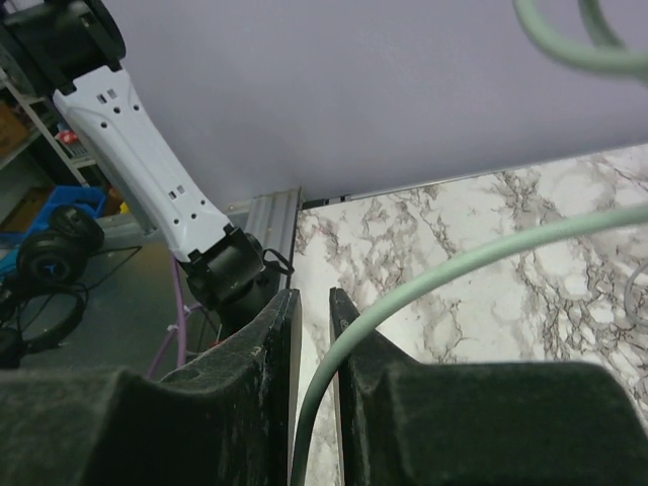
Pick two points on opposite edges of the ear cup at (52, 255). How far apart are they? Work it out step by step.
True size ≈ 9.0 cm
Edge pixels: (52, 230), (52, 284)
Size in the image = 284 - 230 = 54 px
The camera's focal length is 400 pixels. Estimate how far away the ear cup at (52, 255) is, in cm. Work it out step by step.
Depth = focal length · true size / size in the image = 400 · 9.0 / 54 = 66.7 cm
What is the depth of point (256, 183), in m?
0.742
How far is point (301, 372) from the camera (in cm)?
46.1
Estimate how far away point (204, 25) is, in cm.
56.1
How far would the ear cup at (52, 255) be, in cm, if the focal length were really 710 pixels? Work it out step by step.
Depth = focal length · true size / size in the image = 710 · 9.0 / 54 = 118.3 cm
